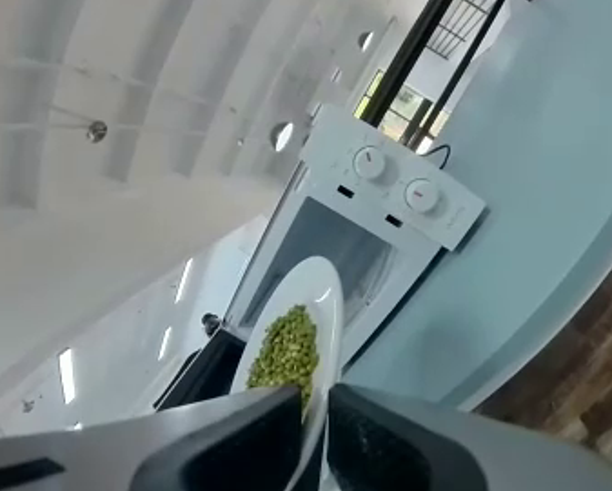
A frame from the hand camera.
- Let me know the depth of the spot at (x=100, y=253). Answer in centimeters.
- around 237.7 cm
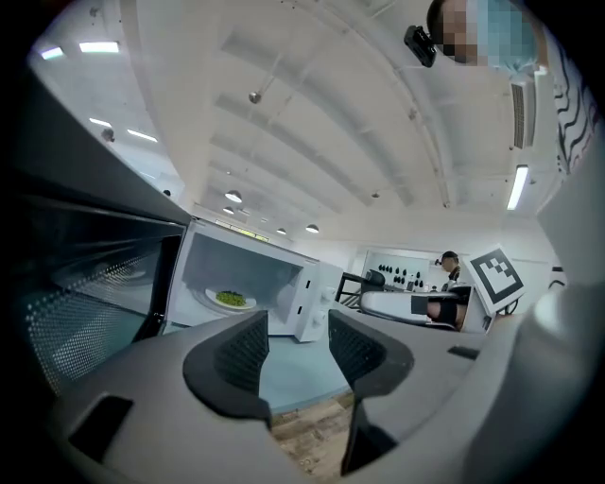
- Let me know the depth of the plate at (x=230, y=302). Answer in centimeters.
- around 36.0 cm
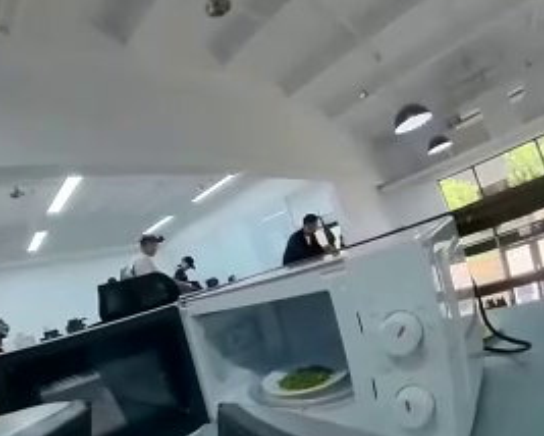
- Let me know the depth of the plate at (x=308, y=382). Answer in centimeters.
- around 50.3 cm
